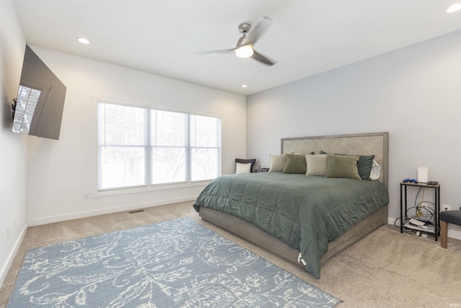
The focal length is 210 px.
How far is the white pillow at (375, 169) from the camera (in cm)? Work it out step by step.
Edges: (375, 160), (371, 179)
Physical size: about 32.1 cm
Apparent size = sqrt((375 - 371)^2 + (179 - 160)^2) = 19 px
Depth = focal length * physical size / apparent size = 210 * 32.1 / 19 = 354.8 cm
